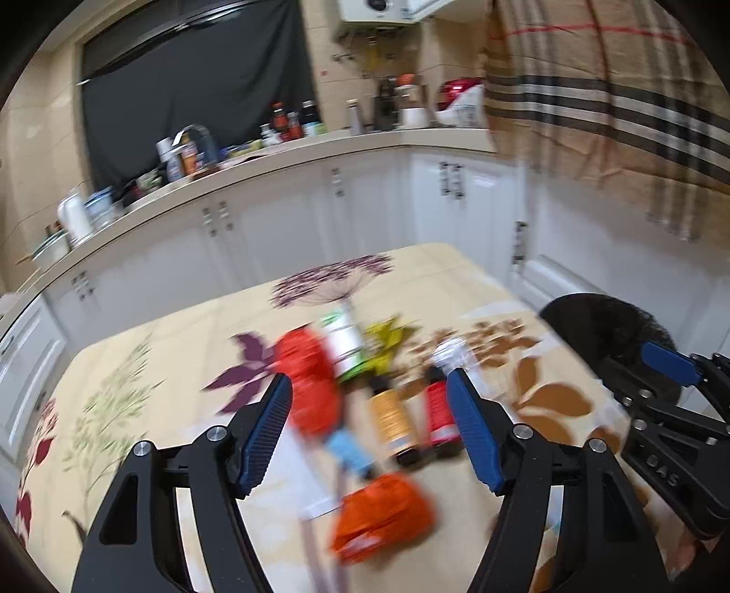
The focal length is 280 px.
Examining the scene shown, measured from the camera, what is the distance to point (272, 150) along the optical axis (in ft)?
4.229

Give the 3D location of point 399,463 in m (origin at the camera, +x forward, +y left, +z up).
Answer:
(0.158, -0.020, -0.100)

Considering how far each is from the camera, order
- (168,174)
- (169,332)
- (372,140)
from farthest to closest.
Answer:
(168,174) → (372,140) → (169,332)

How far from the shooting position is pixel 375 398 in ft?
0.632

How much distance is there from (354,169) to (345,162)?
47 millimetres

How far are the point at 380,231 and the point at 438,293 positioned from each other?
92.7cm

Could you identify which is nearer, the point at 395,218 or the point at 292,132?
the point at 395,218

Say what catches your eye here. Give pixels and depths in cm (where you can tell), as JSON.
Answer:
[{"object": "green-and-white carton", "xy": [345, 346], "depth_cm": 23.3}, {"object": "orange bag", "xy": [383, 515], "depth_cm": 11.6}, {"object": "cluttered counter", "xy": [256, 151]}, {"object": "orange-labelled bottle", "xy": [392, 419], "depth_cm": 17.5}, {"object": "checked cloth", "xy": [615, 100]}, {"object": "red can", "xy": [439, 410], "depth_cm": 17.4}]

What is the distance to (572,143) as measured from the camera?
33.3 centimetres

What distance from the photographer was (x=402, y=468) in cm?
16.4

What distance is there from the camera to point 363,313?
0.308 meters

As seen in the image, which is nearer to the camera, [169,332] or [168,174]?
[169,332]

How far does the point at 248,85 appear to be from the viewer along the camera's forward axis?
109.8cm

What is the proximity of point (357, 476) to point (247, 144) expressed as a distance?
5.336 ft

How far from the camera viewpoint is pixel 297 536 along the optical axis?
0.129 meters

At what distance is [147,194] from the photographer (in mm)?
1143

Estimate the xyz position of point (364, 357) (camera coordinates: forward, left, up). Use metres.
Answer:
(0.225, 0.003, -0.042)

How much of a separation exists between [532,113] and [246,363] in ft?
2.116
